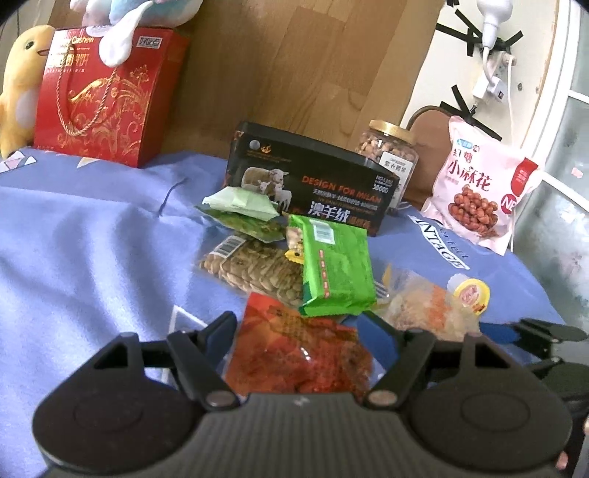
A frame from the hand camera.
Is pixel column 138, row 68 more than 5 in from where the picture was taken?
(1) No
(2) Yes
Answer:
(2)
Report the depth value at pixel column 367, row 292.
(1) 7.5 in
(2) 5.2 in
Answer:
(1)
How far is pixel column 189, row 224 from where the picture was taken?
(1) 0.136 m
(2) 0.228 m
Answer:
(2)
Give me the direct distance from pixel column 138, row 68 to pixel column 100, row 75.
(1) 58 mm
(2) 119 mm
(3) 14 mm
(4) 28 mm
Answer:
(1)
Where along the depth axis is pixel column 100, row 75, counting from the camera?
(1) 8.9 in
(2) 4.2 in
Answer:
(1)
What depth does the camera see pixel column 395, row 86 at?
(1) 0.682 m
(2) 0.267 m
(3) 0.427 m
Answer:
(3)
